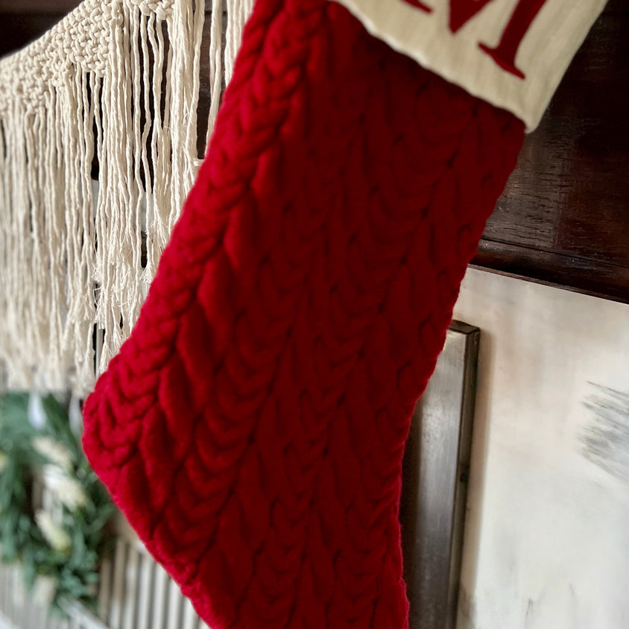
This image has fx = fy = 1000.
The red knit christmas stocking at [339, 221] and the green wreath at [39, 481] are 81 cm apart.
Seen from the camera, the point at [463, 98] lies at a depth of 49 cm.
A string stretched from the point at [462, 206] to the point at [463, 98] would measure 6 cm.
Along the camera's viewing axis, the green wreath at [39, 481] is 119 cm out.
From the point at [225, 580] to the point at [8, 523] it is 72 cm.
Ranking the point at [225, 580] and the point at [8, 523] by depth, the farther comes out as the point at [8, 523].
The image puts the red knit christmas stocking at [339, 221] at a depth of 49 cm.
